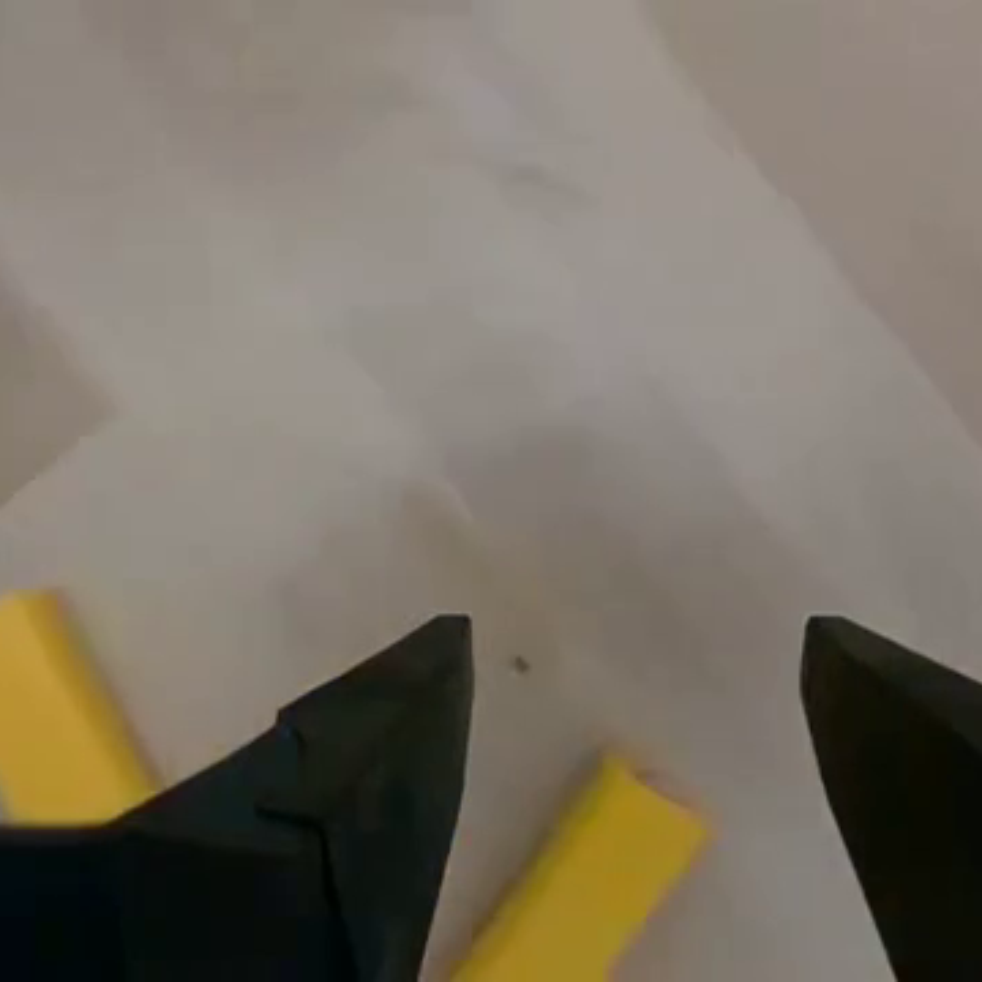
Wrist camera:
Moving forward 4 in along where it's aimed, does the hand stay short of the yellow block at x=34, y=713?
no
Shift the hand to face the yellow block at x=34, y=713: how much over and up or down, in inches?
left 4.6 and down 1.9
